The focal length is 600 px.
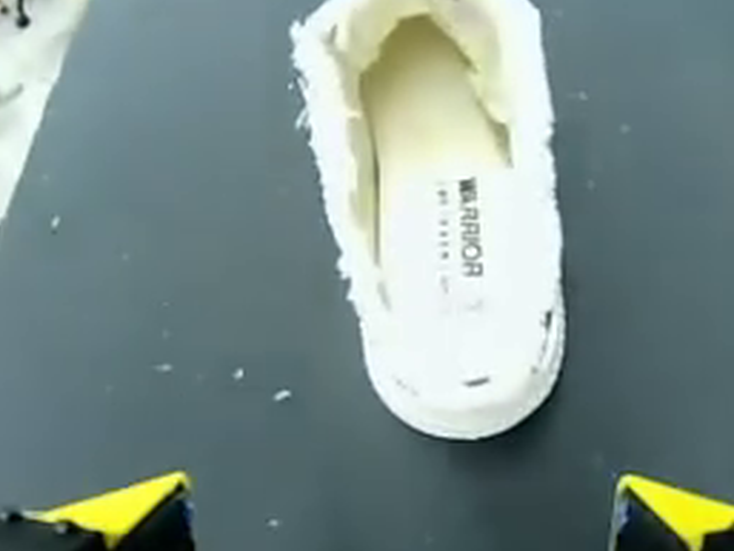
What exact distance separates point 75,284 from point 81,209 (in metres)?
0.05

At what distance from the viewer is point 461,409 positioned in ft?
0.65

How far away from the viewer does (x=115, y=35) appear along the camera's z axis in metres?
0.42

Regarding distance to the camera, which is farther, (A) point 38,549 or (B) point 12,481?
(B) point 12,481

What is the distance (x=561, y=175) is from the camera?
27.2 cm

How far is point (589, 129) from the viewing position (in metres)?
0.28

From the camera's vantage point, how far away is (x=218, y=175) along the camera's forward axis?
317 millimetres

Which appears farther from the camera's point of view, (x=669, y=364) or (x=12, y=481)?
(x=12, y=481)

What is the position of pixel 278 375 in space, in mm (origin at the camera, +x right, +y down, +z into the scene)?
(-38, 43, 252)

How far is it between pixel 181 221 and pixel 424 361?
16.5 cm

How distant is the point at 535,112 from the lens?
0.19 meters

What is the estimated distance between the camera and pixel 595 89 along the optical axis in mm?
294

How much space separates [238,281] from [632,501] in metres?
0.22

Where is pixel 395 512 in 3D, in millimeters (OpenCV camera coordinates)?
(10, 89, 214)

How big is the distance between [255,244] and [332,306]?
5.5 cm

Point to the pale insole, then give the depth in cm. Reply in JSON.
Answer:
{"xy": [426, 101], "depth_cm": 25.6}

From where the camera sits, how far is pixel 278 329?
0.861ft

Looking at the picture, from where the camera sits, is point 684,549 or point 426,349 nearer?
point 684,549
